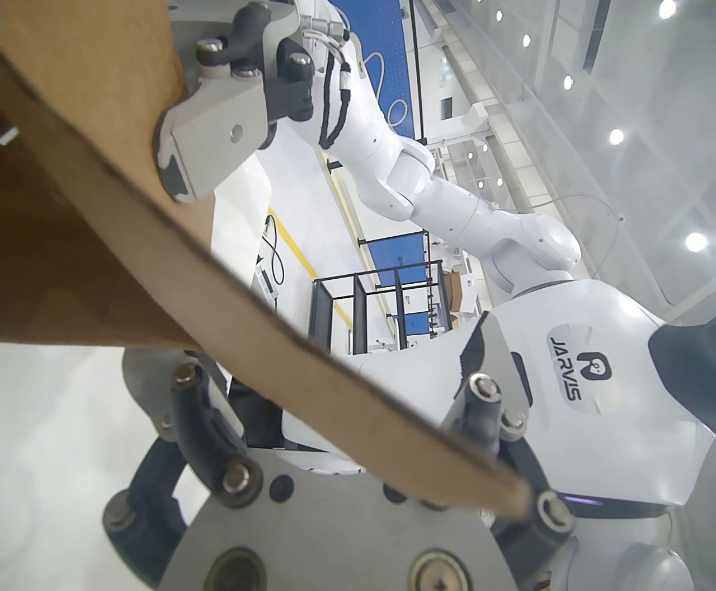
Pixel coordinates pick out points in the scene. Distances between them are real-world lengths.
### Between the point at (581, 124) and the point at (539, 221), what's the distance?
4.96 metres

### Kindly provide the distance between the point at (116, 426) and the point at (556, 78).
5.91 metres

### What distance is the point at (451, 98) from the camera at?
5.08 metres

